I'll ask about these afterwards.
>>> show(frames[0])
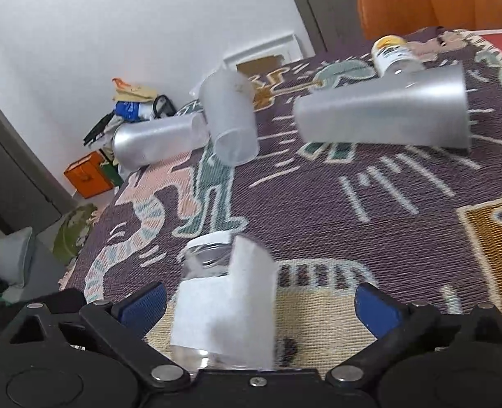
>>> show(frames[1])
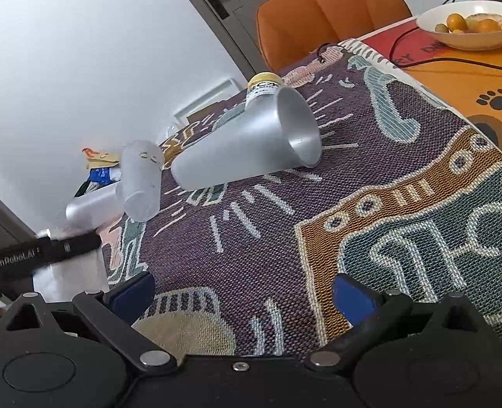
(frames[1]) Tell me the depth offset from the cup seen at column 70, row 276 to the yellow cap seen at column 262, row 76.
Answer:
238 mm
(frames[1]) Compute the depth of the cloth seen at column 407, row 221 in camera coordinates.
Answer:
185 mm
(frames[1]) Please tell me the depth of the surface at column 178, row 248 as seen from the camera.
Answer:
330 mm
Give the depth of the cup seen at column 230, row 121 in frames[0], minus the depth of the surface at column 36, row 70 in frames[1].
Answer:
-1128 mm
